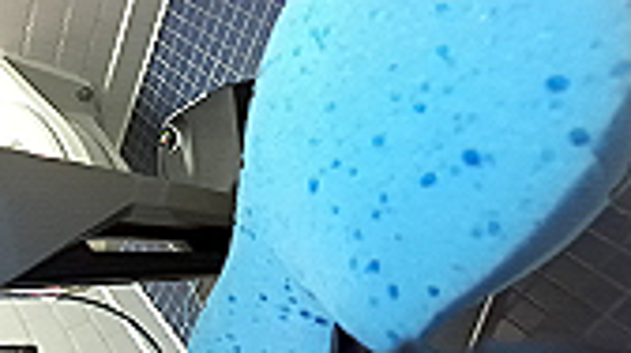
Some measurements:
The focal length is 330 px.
**What depth does the camera see point x=65, y=50 at? Roughly is fine.**
98 centimetres.

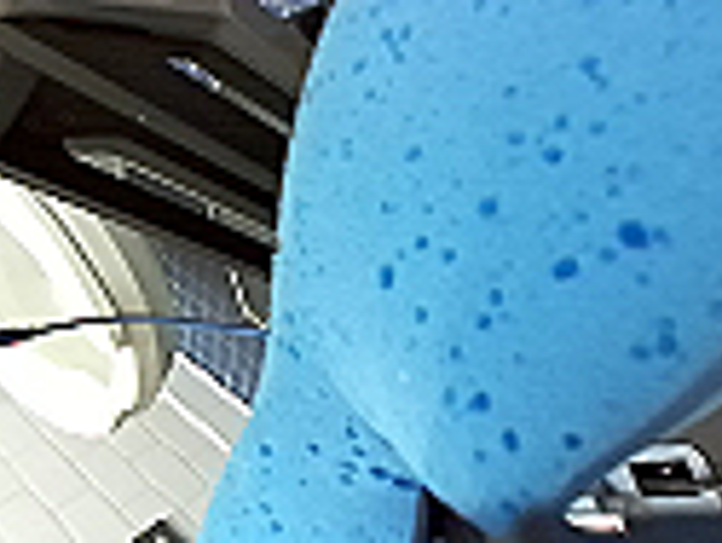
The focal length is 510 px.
**What depth does the camera see point x=49, y=505 at? Roughly is fine.**
101 centimetres.

